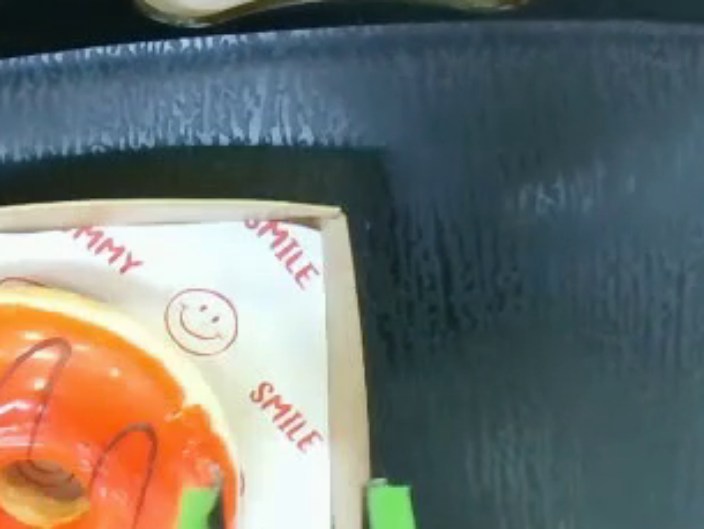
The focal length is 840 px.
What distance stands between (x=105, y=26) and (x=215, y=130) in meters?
0.034

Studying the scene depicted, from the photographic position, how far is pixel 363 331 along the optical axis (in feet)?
0.650

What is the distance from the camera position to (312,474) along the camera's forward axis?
0.198 metres

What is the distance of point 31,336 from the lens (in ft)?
0.546

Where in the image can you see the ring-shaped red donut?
(35,467)

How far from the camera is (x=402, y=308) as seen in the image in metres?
0.196

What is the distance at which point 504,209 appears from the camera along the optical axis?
188mm

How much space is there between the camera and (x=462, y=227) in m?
0.190

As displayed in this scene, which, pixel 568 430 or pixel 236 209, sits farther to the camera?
pixel 568 430

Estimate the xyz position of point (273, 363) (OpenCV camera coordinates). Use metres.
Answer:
(-0.018, 0.023, 0.189)

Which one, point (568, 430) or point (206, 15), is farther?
point (568, 430)

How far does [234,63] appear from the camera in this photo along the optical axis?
18.0cm

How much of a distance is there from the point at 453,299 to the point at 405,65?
0.055 meters

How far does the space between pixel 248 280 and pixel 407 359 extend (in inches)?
1.75

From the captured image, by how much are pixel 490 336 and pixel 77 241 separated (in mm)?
98

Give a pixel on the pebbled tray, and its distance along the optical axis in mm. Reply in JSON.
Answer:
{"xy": [598, 248], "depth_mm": 191}

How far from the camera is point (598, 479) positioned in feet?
0.686

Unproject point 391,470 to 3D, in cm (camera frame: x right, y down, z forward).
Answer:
(1.0, 5.2, 21.0)
